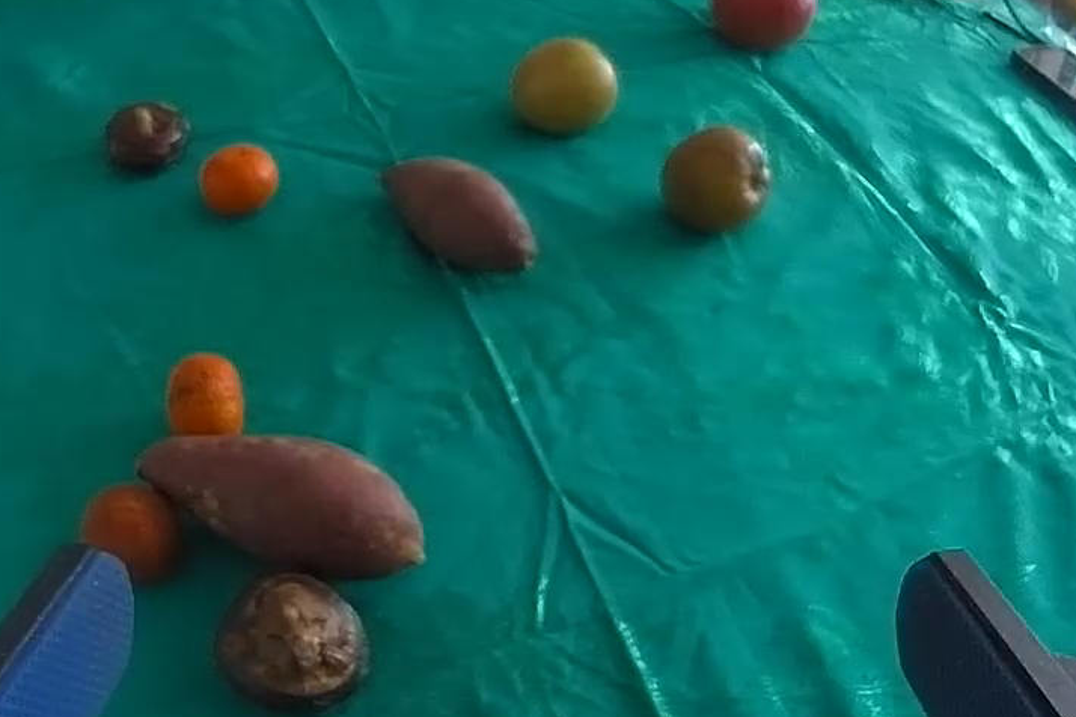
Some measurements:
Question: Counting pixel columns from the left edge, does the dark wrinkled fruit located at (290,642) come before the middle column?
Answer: Yes

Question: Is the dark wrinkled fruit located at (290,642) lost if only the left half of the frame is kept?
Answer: No

